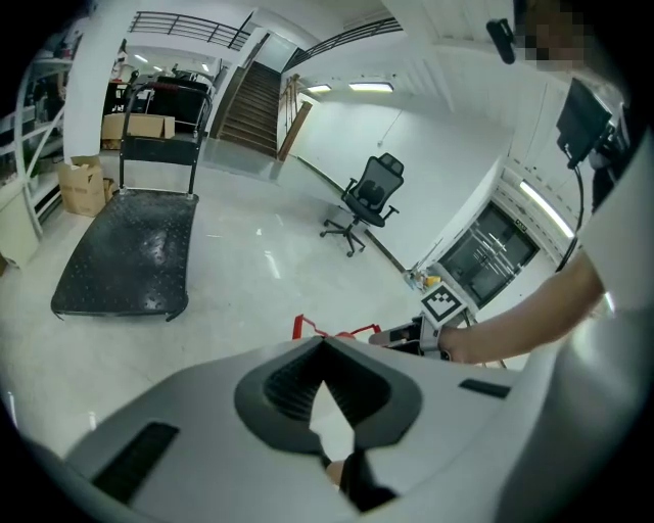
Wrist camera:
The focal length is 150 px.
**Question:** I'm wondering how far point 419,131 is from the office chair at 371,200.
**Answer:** 1.77 m

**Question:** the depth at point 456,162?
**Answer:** 1.60 m

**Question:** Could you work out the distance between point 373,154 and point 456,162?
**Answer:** 1.53 m

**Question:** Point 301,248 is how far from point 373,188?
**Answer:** 1.19 m

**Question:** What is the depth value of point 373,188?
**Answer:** 1.75 m

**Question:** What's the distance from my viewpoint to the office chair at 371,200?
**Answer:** 1.81 m

